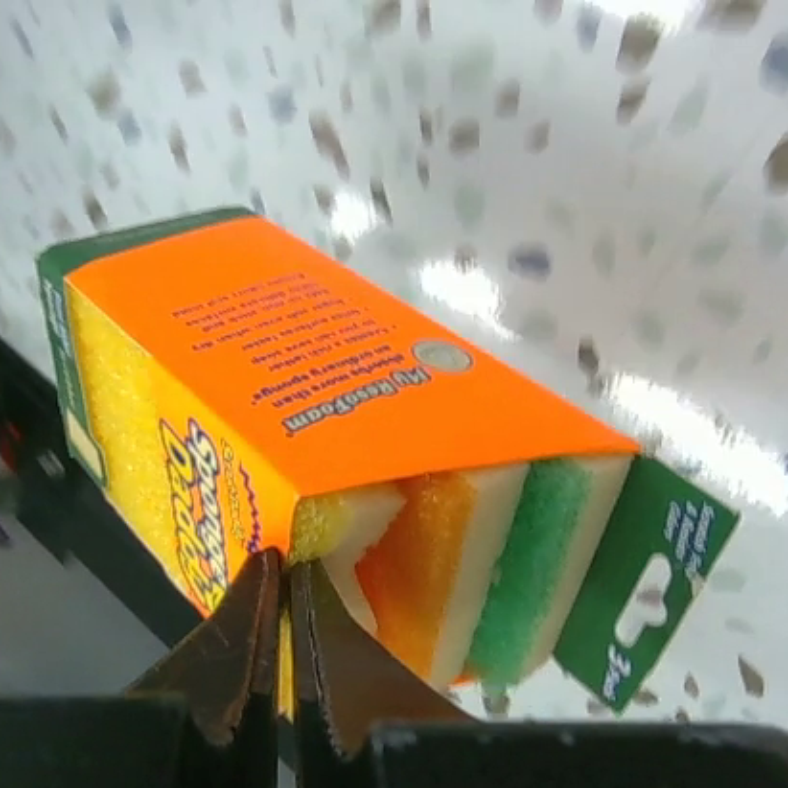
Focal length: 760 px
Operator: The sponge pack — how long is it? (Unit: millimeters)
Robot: about 147 millimetres
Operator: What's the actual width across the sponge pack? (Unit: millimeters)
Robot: about 85 millimetres
